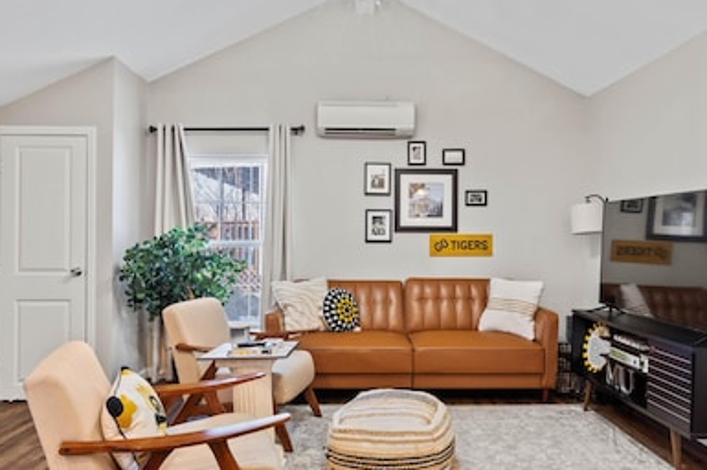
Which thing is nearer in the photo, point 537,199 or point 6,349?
point 6,349

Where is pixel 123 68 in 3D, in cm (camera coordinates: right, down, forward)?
(-180, -130, 452)

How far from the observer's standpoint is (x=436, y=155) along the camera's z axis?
5046 millimetres

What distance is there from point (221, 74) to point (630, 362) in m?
4.01

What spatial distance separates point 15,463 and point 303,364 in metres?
1.66

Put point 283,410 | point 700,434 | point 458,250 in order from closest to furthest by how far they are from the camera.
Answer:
point 700,434
point 283,410
point 458,250

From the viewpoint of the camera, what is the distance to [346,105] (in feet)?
16.1

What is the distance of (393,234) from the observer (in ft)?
16.5

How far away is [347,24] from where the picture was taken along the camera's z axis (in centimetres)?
511

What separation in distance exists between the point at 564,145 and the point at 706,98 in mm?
1703

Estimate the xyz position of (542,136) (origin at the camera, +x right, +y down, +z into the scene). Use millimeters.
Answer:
(1721, -888, 5070)

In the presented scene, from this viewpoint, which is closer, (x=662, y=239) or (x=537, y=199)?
(x=662, y=239)

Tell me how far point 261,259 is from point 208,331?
159 cm

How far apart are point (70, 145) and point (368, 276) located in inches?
102

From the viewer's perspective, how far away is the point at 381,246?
5048 millimetres

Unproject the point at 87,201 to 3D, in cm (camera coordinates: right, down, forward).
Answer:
(-198, -25, 427)

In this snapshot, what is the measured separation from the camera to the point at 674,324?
3200mm

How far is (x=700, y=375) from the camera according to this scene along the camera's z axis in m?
2.72

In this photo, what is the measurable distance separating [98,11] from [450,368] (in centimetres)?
339

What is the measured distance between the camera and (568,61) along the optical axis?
4.60 metres

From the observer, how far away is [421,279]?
4.87 metres

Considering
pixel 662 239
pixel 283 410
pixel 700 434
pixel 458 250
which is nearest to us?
pixel 700 434
